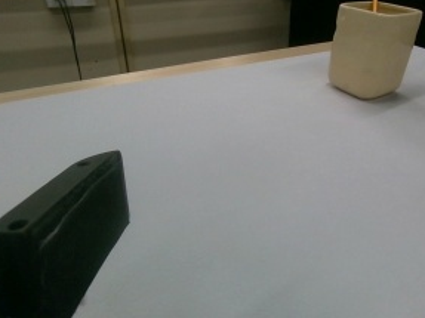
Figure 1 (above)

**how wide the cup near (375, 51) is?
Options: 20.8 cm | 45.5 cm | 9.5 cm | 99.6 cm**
9.5 cm

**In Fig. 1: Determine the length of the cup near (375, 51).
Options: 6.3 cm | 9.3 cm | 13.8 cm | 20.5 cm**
13.8 cm

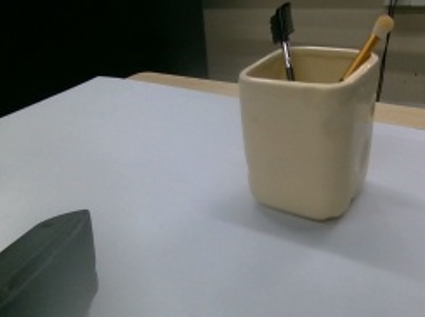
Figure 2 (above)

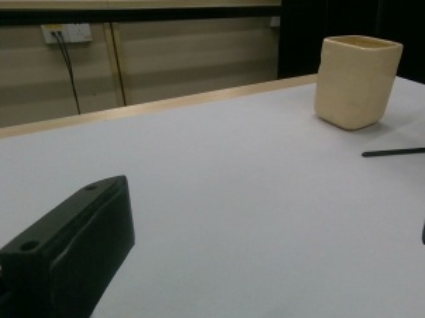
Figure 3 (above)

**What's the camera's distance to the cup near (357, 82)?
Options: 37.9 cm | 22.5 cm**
37.9 cm

